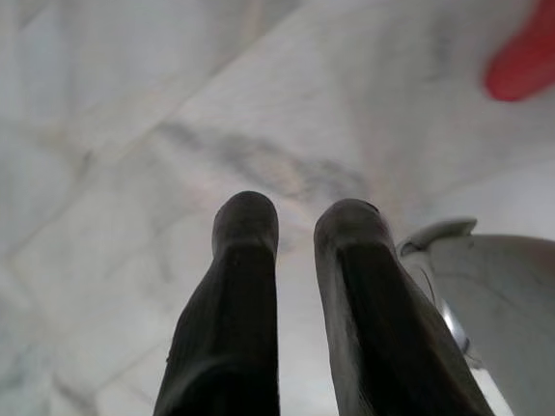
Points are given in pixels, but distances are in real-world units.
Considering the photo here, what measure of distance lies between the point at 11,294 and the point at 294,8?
32.11 inches

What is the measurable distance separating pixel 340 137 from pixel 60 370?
741 millimetres

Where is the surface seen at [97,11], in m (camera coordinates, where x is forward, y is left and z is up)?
(0.763, 0.363, 0.398)

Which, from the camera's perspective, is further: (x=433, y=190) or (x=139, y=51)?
(x=139, y=51)

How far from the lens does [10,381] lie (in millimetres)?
825

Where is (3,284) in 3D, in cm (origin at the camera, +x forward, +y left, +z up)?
(81.8, 59.5, -16.6)

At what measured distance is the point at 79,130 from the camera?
76.5 centimetres

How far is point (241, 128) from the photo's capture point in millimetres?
645

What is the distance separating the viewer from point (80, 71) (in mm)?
766

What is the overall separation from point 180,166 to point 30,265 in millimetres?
423

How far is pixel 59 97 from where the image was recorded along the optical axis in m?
0.773

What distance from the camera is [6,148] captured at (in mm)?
798

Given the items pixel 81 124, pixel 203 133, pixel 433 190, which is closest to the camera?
pixel 433 190

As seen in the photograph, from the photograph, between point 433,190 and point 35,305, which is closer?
point 433,190

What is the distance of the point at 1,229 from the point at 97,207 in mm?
250

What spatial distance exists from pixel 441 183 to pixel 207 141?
1.260ft

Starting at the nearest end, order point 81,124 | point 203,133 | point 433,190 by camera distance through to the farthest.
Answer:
point 433,190 < point 203,133 < point 81,124

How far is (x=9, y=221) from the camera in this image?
2.647ft

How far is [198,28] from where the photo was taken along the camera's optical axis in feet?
2.318

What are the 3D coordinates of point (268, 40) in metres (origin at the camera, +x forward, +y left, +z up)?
(0.641, 0.015, 0.280)

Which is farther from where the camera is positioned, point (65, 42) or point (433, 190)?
point (65, 42)

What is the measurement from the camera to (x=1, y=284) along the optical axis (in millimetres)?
819

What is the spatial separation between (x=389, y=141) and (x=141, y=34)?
1.708 feet
